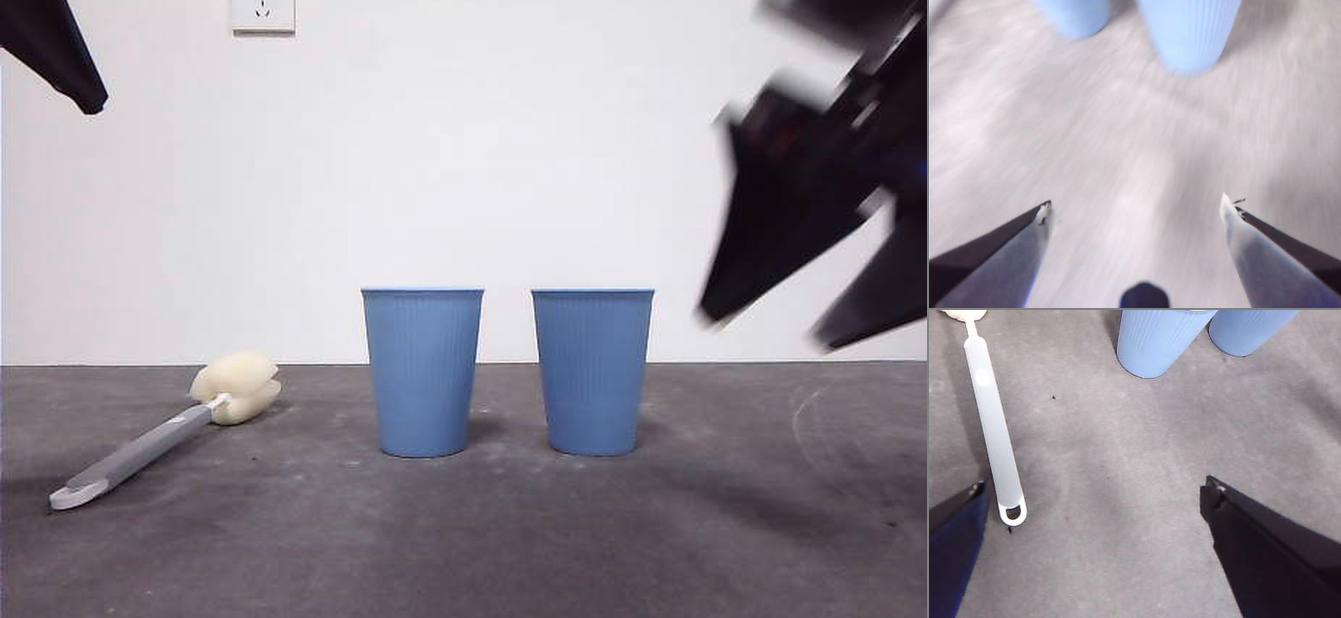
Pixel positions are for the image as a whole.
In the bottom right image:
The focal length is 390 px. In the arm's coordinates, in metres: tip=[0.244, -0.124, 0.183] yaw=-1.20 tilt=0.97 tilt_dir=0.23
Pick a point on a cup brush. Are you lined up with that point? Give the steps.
Cup brush: pixel (987, 403)
Spot straight below the gripper: (1051, 587)
Gap right in the image ≈ -0.060 m
Gap up in the image ≈ 0.131 m
Image right, in the arm's axes = (cos(yaw), sin(yaw)) = (cos(-1.20), sin(-1.20)) = (0.362, -0.932)
Image up, in the arm's axes = (-sin(yaw), cos(yaw)) = (0.932, 0.362)
Move = gap right · image right + gap up · image up = -0.060 · (0.362, -0.932) + 0.131 · (0.932, 0.362) = (0.100, 0.103) m
Target = tip + move = (0.244, -0.124) + (0.100, 0.103) = (0.344, -0.021) m
Length of the move = √(0.100² + 0.103²) = 0.144 m
Lined up (within 0.02 m)? 0.144 ≥ 0.02, so no
